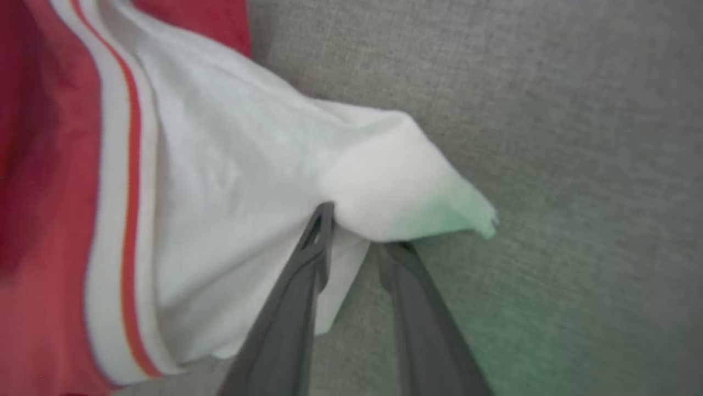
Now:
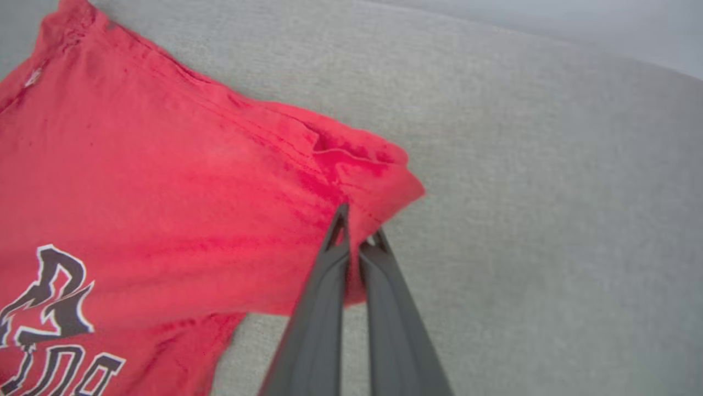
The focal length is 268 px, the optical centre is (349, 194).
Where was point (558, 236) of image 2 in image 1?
out of view
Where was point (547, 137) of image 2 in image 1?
out of view
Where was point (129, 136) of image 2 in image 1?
out of view
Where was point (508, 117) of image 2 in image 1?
out of view
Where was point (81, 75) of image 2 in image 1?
out of view
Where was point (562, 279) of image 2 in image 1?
out of view
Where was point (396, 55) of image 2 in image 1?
out of view
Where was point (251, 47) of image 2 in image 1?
out of view
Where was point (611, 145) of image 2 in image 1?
out of view
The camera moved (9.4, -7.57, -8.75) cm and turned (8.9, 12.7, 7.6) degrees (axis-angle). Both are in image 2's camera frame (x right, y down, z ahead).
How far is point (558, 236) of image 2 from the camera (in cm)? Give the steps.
In image 1: out of view, so can't triangulate
Estimated depth ≈ 18.9 cm
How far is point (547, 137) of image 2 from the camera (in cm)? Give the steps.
In image 1: out of view, so can't triangulate
Estimated depth ≈ 20.1 cm
